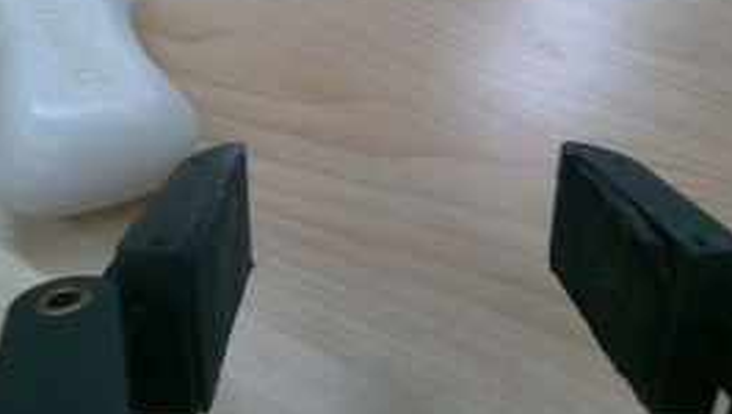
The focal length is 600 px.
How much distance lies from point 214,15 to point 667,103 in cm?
16.7

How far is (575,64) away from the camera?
22.2 centimetres

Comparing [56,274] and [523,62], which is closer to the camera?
[56,274]

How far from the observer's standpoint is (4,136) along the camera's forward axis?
5.22 inches

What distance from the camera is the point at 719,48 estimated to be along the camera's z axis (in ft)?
0.802

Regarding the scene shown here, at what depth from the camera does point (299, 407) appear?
5.44 inches

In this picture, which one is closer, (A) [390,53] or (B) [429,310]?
(B) [429,310]

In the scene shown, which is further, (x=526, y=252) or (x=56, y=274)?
(x=526, y=252)

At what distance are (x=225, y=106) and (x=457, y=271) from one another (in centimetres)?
8.5

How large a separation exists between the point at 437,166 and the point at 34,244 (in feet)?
0.367

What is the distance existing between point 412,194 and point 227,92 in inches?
2.60

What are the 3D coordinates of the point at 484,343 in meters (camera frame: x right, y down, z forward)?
(0.030, 0.034, 0.155)

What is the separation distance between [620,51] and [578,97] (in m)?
0.038

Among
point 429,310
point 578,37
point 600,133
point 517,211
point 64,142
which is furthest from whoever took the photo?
point 578,37

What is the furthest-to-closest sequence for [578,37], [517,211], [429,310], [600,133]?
[578,37] > [600,133] > [517,211] > [429,310]

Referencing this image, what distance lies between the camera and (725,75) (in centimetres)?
23.5

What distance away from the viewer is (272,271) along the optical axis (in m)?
0.155

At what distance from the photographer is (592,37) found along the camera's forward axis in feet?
0.766

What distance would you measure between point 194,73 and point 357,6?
0.069 m

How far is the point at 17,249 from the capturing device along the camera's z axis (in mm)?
146

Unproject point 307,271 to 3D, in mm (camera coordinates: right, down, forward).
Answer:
(-15, 16, 157)

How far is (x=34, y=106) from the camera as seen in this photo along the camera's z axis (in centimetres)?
13.4

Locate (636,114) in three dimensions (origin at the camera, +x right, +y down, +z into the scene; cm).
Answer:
(9.6, -3.3, 21.3)
